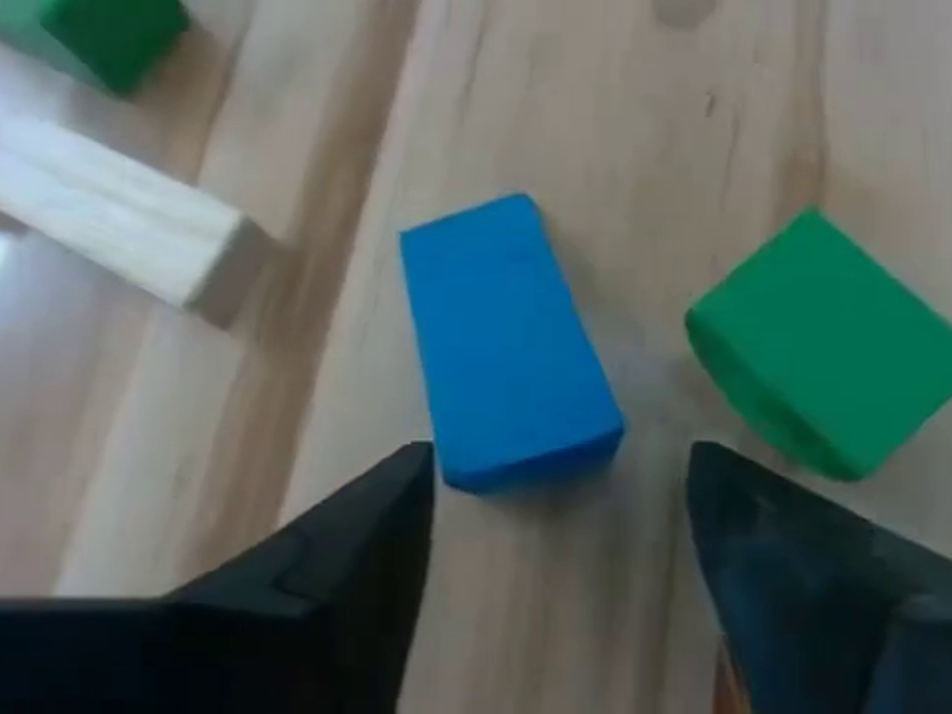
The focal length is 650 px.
Question: Which direction, left or right, would the blue bar block at pixel (x=506, y=367) need to go to end up on the other side of the green block at pixel (x=832, y=367) as seen by the camera?
Answer: right

Question: Is it wrong to say the green block at pixel (x=832, y=367) isn't to the right of the blue bar block at pixel (x=506, y=367)?
Answer: yes

